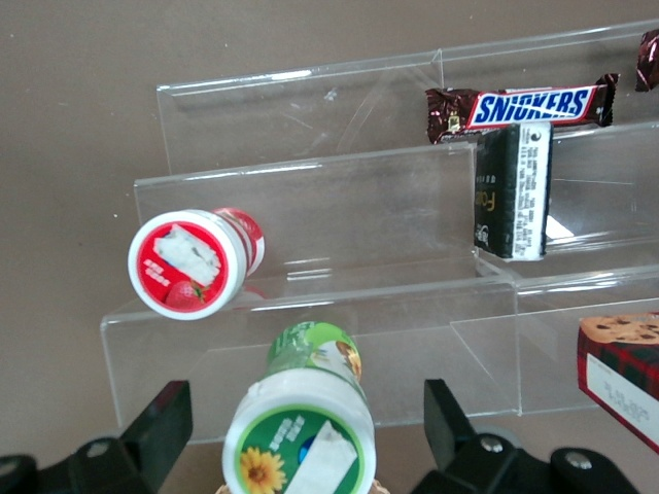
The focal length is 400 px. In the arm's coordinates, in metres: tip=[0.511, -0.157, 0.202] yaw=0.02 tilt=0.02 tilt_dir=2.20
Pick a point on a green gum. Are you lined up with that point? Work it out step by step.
Green gum: pixel (300, 432)
Going straight down, the gripper lands at: (309, 383)
Gap right in the image ≈ -0.002 m
Gap up in the image ≈ -0.008 m
Image right, in the arm's axes = (cos(yaw), sin(yaw)) = (cos(0.02), sin(0.02)) = (1.000, 0.020)
Image up, in the arm's axes = (-sin(yaw), cos(yaw)) = (-0.020, 1.000)
Move = gap right × image right + gap up × image up = -0.002 × (1.000, 0.020) + (-0.008) × (-0.020, 1.000) = (-0.002, -0.008) m
New position = tip + move = (0.511, -0.157) + (-0.002, -0.008) = (0.509, -0.165) m
Length of the move = √((-0.002)² + (-0.008)²) = 0.008 m
Lined up (within 0.02 m)? 0.008 < 0.02, so yes
